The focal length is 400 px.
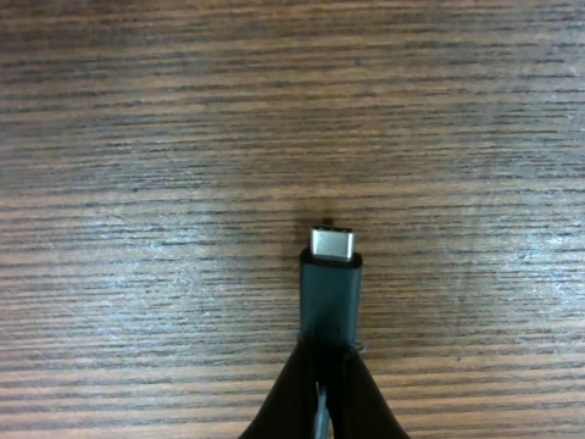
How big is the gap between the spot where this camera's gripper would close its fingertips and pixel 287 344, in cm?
1.0

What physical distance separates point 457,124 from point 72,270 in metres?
0.084

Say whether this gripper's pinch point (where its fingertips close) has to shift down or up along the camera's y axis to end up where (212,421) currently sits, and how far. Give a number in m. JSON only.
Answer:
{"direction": "down", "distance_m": 0.021}

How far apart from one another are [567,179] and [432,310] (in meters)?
0.039

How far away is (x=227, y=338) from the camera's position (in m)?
0.095

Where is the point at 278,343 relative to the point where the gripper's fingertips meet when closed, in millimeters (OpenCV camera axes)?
(-11, -5, 1)

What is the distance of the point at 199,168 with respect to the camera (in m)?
0.076

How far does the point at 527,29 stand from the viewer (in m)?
0.060

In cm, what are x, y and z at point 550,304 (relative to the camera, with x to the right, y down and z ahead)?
(5.9, 1.9, 8.5)

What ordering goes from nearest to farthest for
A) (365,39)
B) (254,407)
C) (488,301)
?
(365,39)
(488,301)
(254,407)

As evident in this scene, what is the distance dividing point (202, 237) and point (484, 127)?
0.058m

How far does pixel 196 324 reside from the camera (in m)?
0.094

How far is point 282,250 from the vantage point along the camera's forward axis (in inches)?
3.26

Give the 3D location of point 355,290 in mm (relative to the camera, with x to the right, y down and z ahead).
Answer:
(13, 15, 80)

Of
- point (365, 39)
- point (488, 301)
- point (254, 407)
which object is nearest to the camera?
point (365, 39)

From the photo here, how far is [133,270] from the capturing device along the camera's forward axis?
0.087m

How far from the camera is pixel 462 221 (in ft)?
0.252

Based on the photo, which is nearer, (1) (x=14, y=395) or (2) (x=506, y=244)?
(2) (x=506, y=244)

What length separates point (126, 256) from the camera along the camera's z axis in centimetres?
8.6

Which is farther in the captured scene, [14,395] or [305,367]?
[14,395]

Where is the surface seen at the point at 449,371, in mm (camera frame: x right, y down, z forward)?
(40, 38, 97)

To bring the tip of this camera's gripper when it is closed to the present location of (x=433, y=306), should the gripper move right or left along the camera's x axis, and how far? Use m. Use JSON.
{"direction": "right", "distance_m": 0.024}

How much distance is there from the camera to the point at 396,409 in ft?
0.343

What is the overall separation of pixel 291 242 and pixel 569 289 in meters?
0.063

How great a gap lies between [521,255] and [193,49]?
0.075 m

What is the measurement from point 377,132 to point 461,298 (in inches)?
1.70
